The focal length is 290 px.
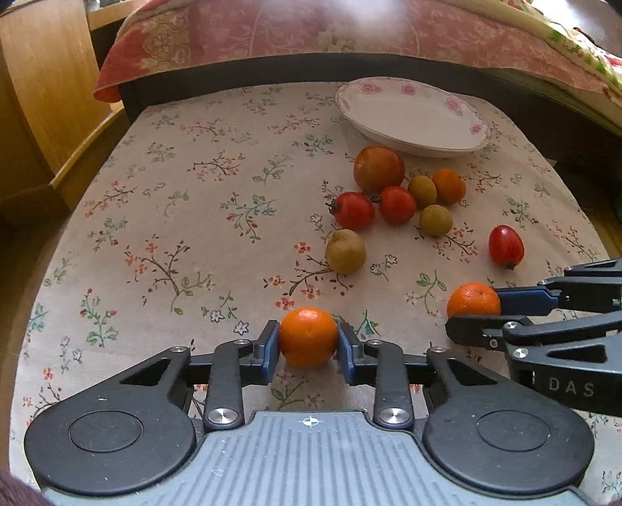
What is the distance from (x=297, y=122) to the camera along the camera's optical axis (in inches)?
12.33

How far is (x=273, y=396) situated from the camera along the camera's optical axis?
0.489 ft

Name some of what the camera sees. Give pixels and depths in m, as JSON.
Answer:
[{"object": "worktop", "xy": [194, 217], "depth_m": 0.225}]

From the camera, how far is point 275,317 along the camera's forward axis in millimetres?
177

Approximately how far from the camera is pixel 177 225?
0.220m

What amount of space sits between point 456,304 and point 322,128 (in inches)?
9.33

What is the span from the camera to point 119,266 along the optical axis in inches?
7.66

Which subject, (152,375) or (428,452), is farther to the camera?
(152,375)

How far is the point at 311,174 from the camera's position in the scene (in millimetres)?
258

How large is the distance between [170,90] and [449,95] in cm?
40.8

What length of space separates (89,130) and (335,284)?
0.898 meters

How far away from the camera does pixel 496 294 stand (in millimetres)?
155

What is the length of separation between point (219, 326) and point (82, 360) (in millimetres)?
109

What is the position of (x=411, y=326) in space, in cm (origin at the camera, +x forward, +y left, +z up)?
(17.5, -6.4, -4.1)

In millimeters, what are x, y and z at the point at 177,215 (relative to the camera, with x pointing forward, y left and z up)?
(226, 112, 40)

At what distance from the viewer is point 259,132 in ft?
0.991

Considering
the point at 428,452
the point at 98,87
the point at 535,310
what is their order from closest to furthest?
1. the point at 428,452
2. the point at 535,310
3. the point at 98,87

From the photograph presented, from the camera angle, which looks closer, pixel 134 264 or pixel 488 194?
pixel 134 264
